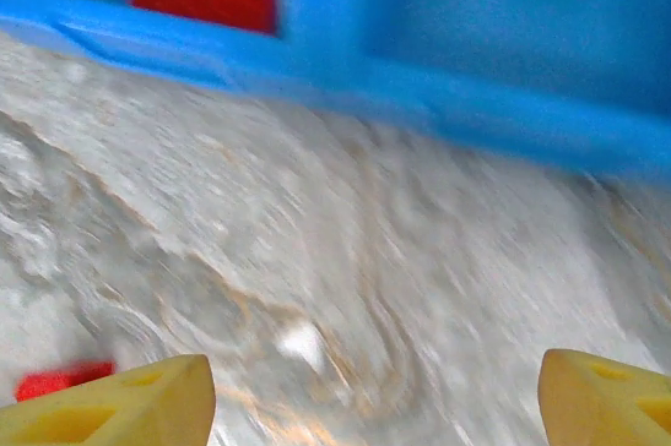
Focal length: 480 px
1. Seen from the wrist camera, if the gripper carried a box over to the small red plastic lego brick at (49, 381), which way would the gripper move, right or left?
Left
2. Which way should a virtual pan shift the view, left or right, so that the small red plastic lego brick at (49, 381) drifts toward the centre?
Left
